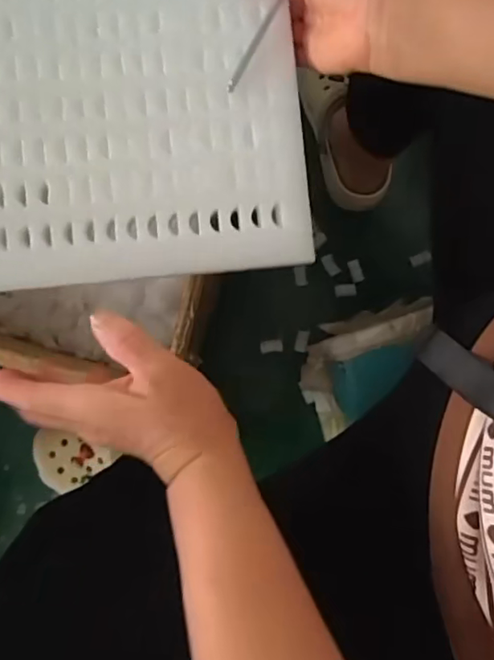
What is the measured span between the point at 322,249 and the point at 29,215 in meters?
0.467

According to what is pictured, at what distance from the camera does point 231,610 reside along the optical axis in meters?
0.309

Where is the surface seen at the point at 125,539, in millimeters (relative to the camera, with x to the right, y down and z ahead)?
(-115, 188, 559)

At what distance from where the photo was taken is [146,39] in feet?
1.298

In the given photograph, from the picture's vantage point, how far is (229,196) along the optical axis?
15.96 inches

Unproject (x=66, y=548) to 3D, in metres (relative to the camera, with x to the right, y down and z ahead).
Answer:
(-0.164, 0.190, 0.541)

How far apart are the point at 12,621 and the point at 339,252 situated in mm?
553

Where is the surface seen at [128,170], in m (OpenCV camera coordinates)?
(-0.084, -0.115, 0.387)

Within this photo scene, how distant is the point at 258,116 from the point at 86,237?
0.502 ft

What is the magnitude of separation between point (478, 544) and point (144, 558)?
1.032 feet

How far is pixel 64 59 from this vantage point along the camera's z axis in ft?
1.285

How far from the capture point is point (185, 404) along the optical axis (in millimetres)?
328

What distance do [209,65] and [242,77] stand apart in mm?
28

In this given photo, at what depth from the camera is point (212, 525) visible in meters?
0.324

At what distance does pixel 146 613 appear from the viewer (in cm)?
48.5

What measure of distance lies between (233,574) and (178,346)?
0.623 feet

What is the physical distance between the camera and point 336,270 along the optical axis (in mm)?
780

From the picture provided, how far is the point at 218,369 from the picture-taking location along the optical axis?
29.60 inches
